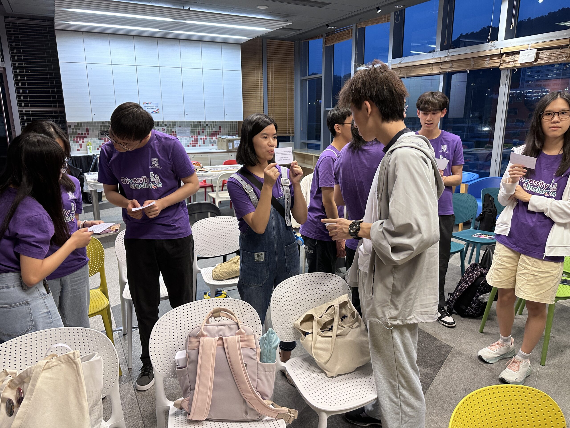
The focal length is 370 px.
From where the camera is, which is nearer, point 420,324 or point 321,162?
point 321,162

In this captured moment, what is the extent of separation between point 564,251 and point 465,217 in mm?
1805

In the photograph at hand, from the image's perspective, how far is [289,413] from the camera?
1456mm

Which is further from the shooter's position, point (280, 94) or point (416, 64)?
point (280, 94)

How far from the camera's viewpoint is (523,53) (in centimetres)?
432

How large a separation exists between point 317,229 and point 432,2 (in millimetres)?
5071

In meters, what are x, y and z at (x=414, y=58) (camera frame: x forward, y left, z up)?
(5.77, -2.05, 2.45)

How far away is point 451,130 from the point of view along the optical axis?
225 inches

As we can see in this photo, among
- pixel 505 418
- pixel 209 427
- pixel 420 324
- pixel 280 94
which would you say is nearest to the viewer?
pixel 505 418

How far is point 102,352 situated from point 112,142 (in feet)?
3.50

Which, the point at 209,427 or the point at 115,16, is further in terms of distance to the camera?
the point at 115,16

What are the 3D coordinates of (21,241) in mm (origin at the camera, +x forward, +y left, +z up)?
(1432, 1030, -106)

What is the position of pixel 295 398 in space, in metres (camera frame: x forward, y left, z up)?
(2.15, -0.06, -1.09)

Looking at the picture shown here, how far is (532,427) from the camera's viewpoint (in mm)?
1185

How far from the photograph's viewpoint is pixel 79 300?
1.89 meters

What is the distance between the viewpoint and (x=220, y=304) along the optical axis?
167 cm

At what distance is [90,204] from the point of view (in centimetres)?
701

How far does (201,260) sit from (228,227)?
69.0 inches

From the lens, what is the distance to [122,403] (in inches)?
83.4

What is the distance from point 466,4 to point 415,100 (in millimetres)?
1483

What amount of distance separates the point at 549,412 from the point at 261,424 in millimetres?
984

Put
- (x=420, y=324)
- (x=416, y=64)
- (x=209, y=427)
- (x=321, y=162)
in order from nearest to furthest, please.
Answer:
1. (x=209, y=427)
2. (x=321, y=162)
3. (x=420, y=324)
4. (x=416, y=64)

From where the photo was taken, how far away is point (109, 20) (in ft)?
20.0
